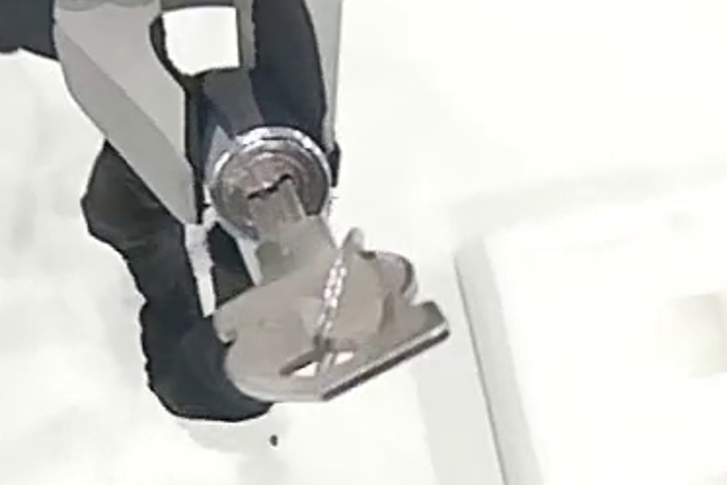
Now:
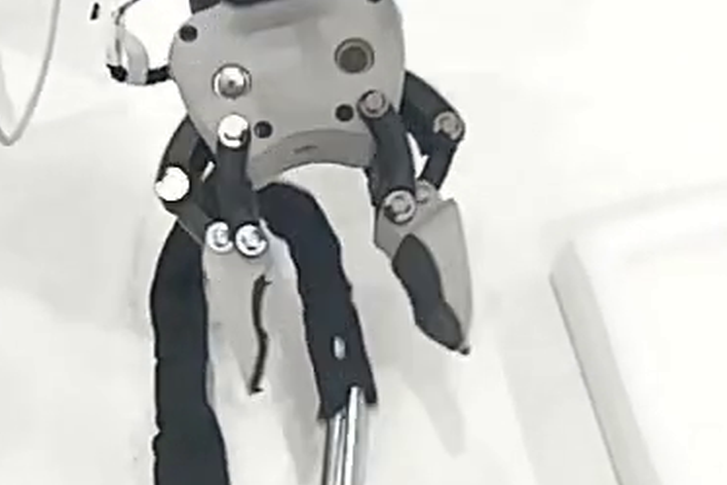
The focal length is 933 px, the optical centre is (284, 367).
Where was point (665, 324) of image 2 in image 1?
[554, 320]
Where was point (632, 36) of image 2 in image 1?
[545, 15]
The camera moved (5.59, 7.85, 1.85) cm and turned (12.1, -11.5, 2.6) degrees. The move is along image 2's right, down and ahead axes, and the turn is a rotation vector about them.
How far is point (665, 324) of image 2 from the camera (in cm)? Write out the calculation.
In image 1: (554, 320)
Lens distortion: small
Corrected for the turn = (554, 320) rotated by (-12.1, 11.5, -2.6) degrees = (779, 505)
Shift in y = 505 - 324 = 181 px
Pixels from centre = 505 - 367 = 138 px
Depth = (focal length × move down - pixels from centre × move ahead) / shift = (933 × 7.85 - 138 × 1.85) / 181 = (7324.05 - 255.3) / 181 = 7068.75 / 181 = 39.1 cm
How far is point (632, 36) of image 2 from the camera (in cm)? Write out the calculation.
In image 1: (545, 15)
Lens distortion: too large to triangulate
Depth by eye ≈ 48.4 cm
